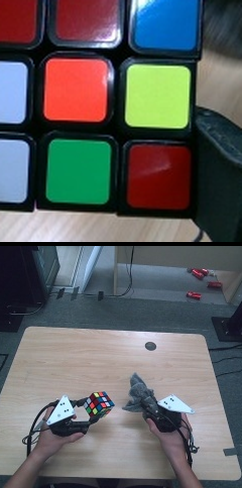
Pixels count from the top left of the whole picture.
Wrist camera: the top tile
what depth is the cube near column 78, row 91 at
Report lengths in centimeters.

8.7

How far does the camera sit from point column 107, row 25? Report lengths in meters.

0.089

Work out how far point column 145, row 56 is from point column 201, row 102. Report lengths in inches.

9.2

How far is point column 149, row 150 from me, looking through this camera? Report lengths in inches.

3.5

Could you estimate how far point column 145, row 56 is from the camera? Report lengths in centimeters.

9.2

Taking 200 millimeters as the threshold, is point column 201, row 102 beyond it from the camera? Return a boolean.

true

